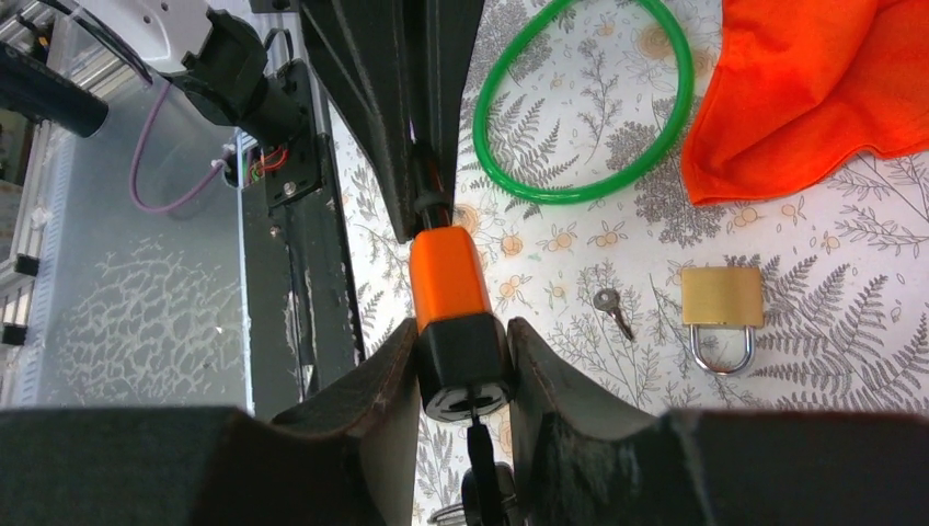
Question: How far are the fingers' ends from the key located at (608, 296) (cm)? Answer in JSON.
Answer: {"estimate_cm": 22.9}

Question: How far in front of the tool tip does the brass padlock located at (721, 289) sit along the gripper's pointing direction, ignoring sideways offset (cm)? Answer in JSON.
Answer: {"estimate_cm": 10.6}

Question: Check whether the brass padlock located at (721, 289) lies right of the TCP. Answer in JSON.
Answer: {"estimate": true}

